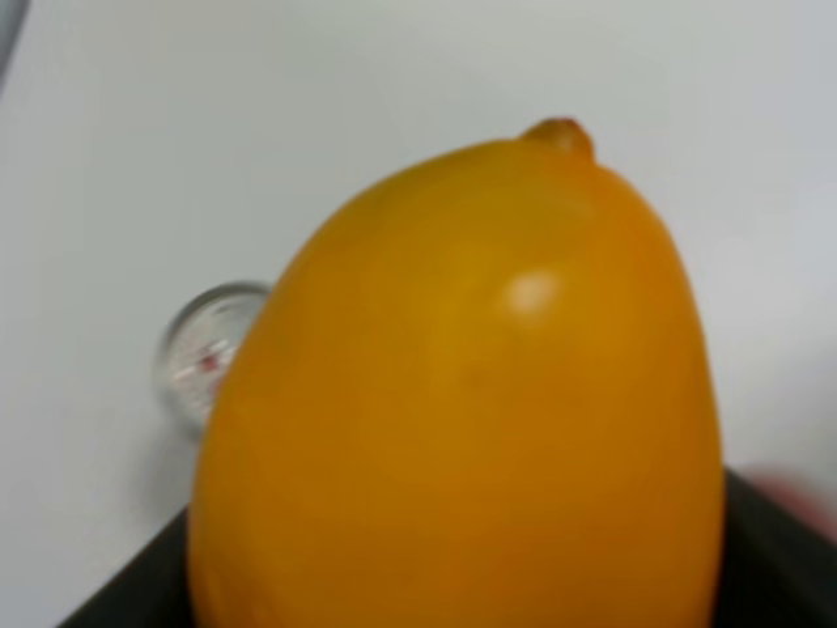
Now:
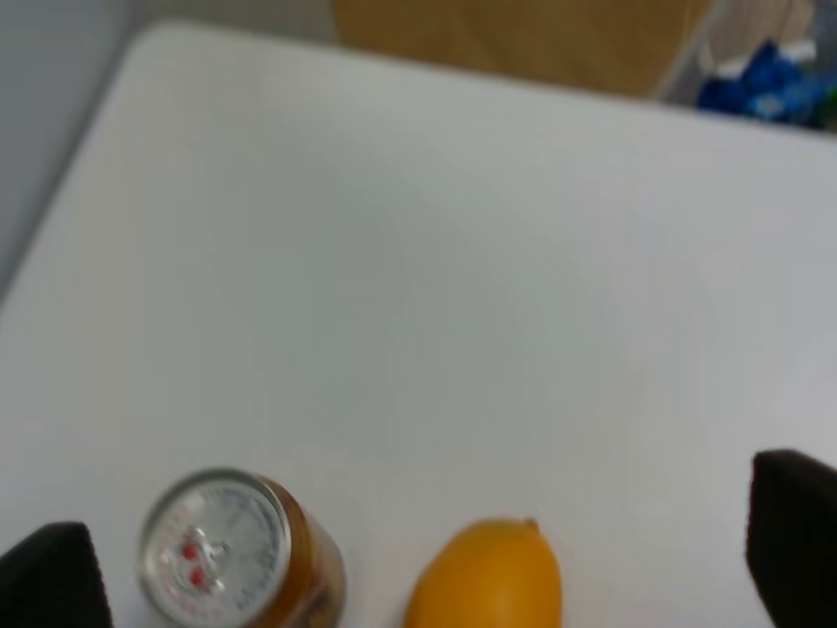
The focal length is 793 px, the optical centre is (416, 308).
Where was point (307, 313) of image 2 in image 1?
[304, 169]
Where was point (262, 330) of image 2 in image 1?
[263, 192]
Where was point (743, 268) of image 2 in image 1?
[711, 58]
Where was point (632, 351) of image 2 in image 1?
[620, 152]
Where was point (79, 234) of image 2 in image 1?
[55, 130]
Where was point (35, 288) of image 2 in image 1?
[25, 189]
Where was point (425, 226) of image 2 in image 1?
[401, 67]
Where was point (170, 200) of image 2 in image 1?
[140, 81]
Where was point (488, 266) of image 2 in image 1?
[470, 95]
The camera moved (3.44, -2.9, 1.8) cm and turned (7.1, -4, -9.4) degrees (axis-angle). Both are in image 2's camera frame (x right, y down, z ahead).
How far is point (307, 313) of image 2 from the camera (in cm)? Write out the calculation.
Match in image 1: (304, 169)
Lens distortion: small
With the camera's turn undone = (304, 169) rotated by (-7.1, 4, 9.4) degrees = (377, 257)
Disparity in x = 377 − 307 = 70 px
Pixels from centre = 377 − 416 = -39 px
Depth = (focal length × move right − pixels from centre × move ahead) ÷ disparity = (793 × 3.44 − (-39) × 1.8) ÷ 70 = (2727.92 − (-70.2)) ÷ 70 = 2798.12 ÷ 70 = 40.0 cm
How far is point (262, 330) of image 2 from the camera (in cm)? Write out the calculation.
Match in image 1: (263, 192)
Lens distortion: small
With the camera's turn undone = (263, 192) rotated by (-7.1, 4, 9.4) degrees = (334, 273)
Disparity in x = 334 − 262 = 72 px
Pixels from centre = 334 − 416 = -82 px
Depth = (focal length × move right − pixels from centre × move ahead) ÷ disparity = (793 × 3.44 − (-82) × 1.8) ÷ 72 = (2727.92 − (-147.6)) ÷ 72 = 2875.52 ÷ 72 = 39.9 cm
